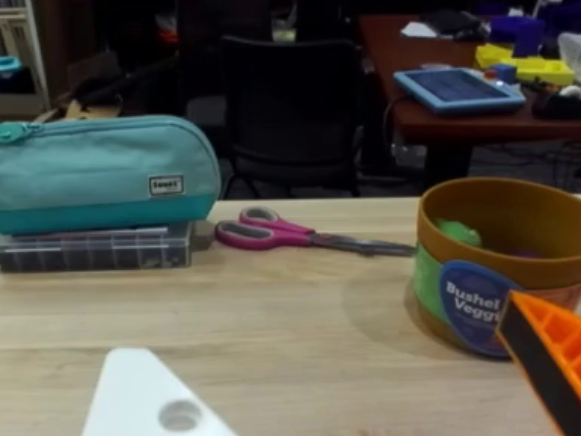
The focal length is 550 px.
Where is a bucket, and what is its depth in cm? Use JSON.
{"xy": [544, 231], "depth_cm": 47.4}
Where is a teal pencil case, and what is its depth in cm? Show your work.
Location: (77, 174)
Edges: (86, 120), (94, 228)
Apparent size = √((94 - 86)² + (228 - 120)²) = 108 px
Actual size ≈ 10.5 cm
Distance from the camera = focal length × actual size / apparent size = 550 × 10.5 / 108 = 53.5 cm
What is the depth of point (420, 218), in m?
0.43
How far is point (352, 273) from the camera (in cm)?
53.7
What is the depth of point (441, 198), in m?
0.47
